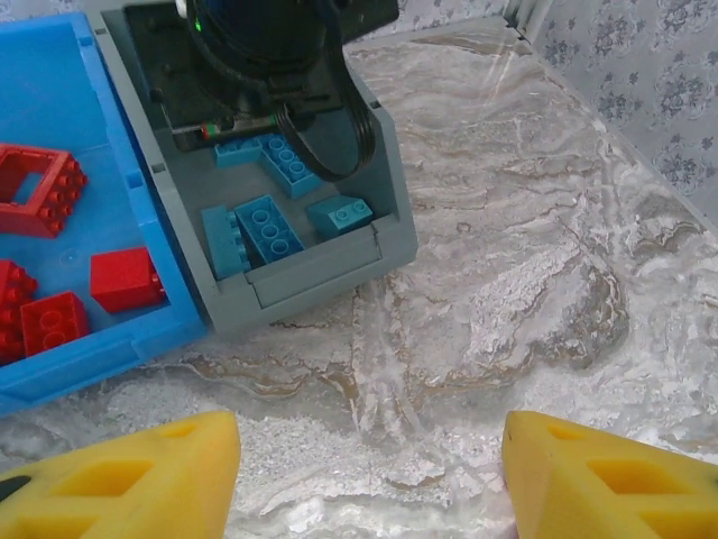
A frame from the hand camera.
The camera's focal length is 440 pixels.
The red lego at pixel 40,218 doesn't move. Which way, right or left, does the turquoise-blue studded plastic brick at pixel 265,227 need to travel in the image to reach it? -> Left
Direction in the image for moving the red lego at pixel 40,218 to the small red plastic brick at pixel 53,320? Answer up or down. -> Down
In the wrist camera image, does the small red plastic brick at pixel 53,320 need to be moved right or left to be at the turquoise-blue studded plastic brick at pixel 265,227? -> Right
